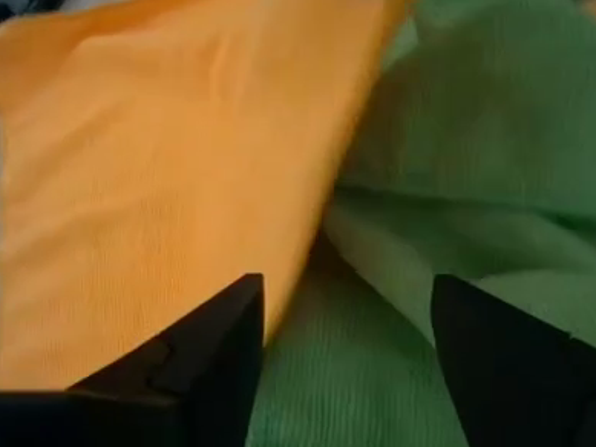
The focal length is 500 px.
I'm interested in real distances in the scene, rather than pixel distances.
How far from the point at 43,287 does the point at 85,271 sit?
26 millimetres

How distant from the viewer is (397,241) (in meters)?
0.154

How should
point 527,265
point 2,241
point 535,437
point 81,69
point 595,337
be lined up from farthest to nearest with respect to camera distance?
point 81,69, point 2,241, point 527,265, point 595,337, point 535,437

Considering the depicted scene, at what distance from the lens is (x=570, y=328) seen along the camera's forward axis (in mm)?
111

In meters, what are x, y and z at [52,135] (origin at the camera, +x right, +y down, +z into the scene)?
(-0.147, -0.053, 0.301)

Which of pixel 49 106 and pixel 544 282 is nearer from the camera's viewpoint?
pixel 544 282

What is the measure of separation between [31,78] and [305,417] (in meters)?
0.299

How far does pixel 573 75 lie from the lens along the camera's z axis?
0.132 m

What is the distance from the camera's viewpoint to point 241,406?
8.7 centimetres

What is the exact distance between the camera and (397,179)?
0.517 feet

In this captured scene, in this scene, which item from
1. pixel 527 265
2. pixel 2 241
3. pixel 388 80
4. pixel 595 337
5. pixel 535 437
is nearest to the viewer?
pixel 535 437

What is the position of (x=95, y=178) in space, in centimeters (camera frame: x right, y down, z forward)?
(-10.7, -2.4, 26.5)

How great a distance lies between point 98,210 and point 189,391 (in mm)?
212

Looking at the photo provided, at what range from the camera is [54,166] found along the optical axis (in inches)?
11.32

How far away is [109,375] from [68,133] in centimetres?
26.8

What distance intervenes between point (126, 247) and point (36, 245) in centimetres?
6.5

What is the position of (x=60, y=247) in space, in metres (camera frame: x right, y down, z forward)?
(-0.119, 0.012, 0.252)

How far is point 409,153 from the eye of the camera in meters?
0.155

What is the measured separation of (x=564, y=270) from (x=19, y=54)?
34.5cm

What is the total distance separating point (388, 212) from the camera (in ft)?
0.534

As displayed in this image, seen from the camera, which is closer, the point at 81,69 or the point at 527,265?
the point at 527,265

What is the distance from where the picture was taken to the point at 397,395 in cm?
14.2

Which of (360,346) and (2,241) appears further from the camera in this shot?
(2,241)
